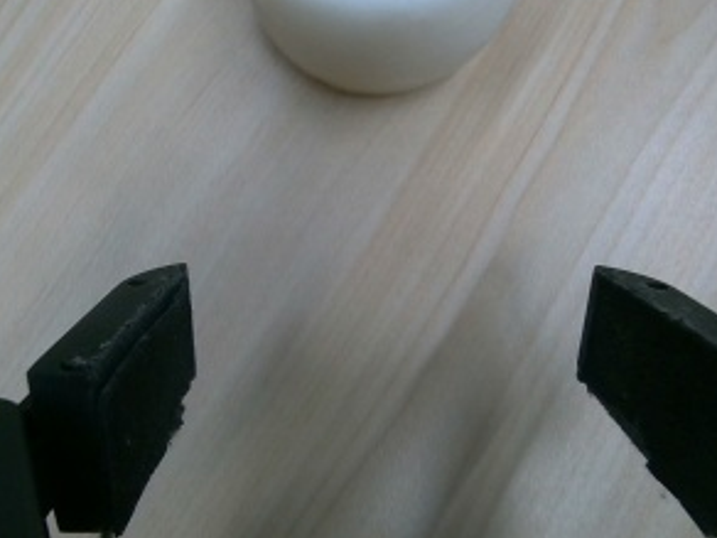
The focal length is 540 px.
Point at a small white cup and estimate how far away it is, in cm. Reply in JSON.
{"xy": [386, 25], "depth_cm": 10.4}
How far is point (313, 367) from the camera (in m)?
0.128
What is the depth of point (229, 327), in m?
0.130
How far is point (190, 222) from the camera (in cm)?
13.4
